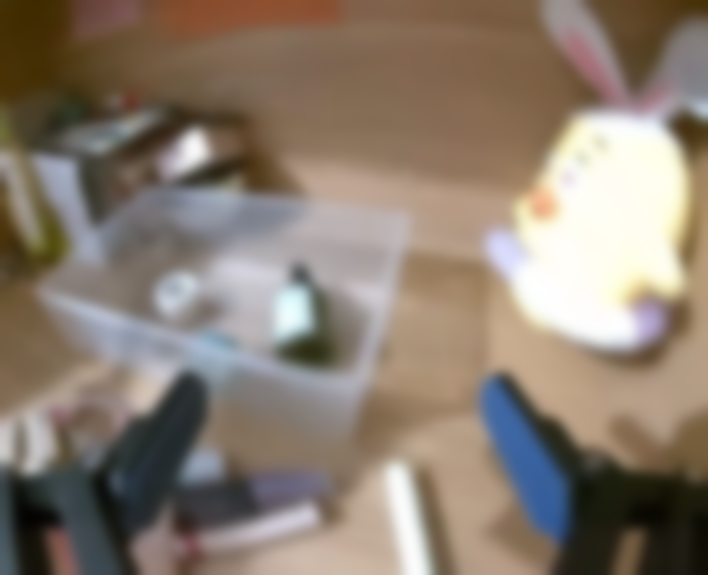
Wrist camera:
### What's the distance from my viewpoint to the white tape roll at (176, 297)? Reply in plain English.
The distance from the camera to the white tape roll at (176, 297) is 30.6 cm.

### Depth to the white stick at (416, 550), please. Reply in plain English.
From the lens, the white stick at (416, 550) is about 16.4 cm away.

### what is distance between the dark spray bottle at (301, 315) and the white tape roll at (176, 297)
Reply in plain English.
Measured in 3D, the distance from the dark spray bottle at (301, 315) to the white tape roll at (176, 297) is 12.9 cm.

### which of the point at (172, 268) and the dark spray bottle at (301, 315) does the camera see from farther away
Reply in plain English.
Ranking the point at (172, 268) and the dark spray bottle at (301, 315) by depth, the farther comes out as the point at (172, 268).

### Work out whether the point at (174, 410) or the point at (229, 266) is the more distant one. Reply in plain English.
Out of the point at (174, 410) and the point at (229, 266), the one further from the camera is the point at (229, 266).

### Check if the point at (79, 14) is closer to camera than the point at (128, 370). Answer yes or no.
no

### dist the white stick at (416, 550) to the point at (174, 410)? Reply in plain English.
The 3D distance between the white stick at (416, 550) and the point at (174, 410) comes to 15.4 cm.

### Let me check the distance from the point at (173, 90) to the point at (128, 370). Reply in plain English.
The estimated distance from the point at (128, 370) to the point at (173, 90) is 32.1 cm.

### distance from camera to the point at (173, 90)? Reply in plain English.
In camera coordinates, the point at (173, 90) has a depth of 37.6 cm.

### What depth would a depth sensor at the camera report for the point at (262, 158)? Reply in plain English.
The photo places the point at (262, 158) at a depth of 40.9 cm.

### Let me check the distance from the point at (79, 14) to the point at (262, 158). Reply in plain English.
The segment joining the point at (79, 14) and the point at (262, 158) has a length of 35.4 cm.

